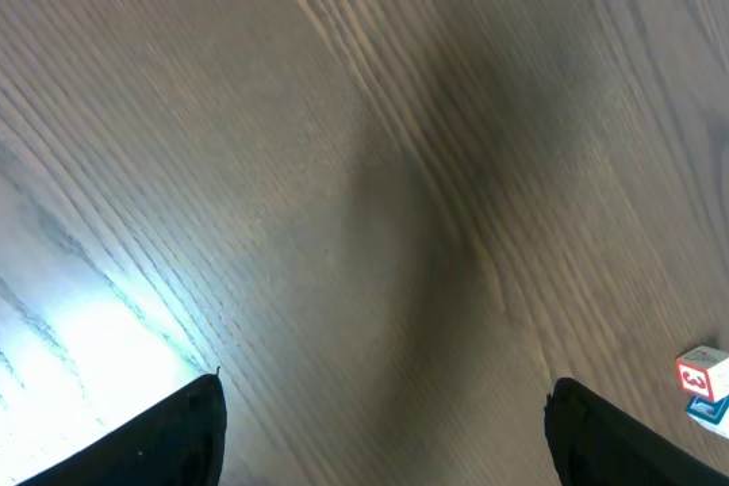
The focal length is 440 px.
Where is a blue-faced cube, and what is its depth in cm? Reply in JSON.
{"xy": [725, 417], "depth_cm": 35.4}
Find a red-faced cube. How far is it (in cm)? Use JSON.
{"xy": [706, 366], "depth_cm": 35.3}
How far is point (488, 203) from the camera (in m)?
0.321
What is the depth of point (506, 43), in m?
0.320
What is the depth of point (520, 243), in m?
0.329
